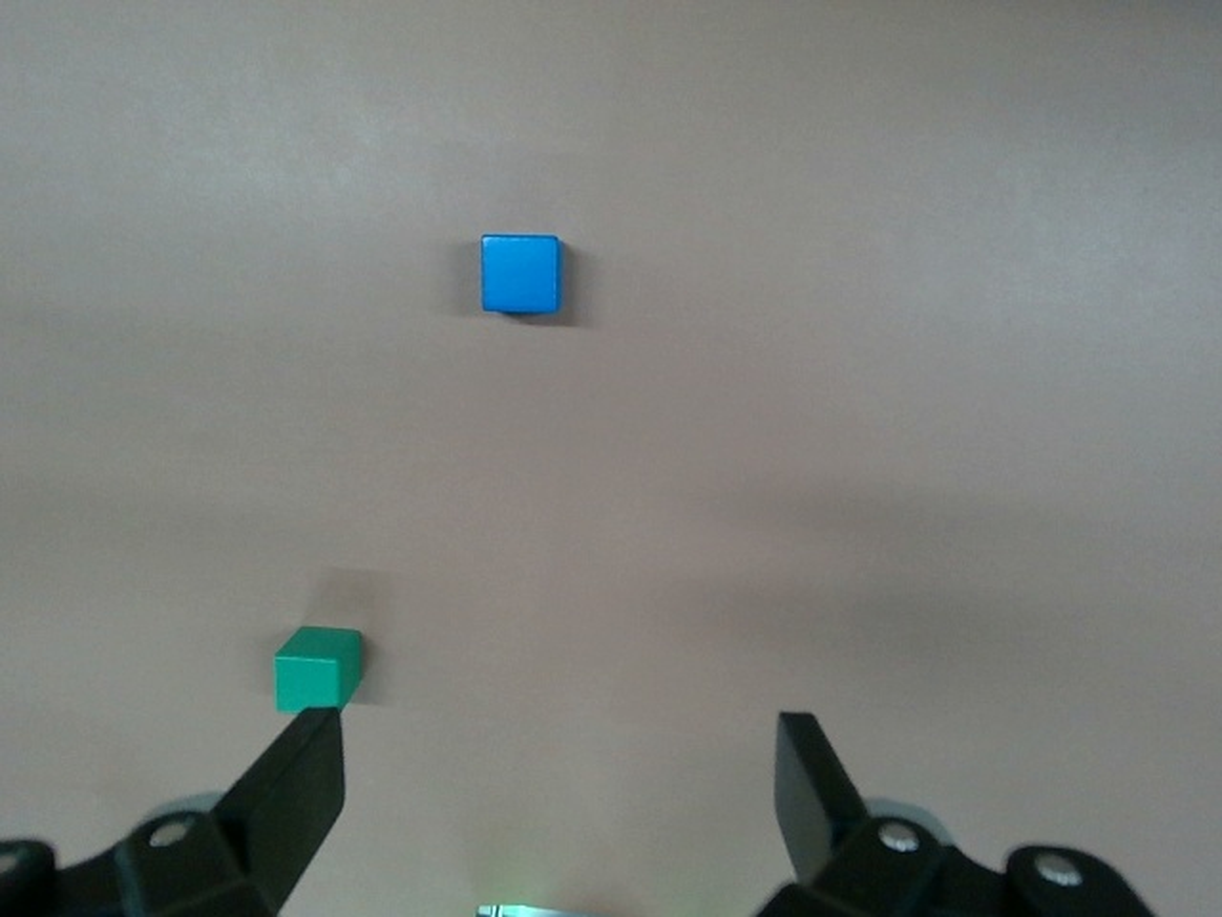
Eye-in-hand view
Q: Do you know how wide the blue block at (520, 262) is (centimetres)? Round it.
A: roughly 5 cm
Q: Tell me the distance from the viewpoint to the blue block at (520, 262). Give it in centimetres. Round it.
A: 50 cm, roughly.
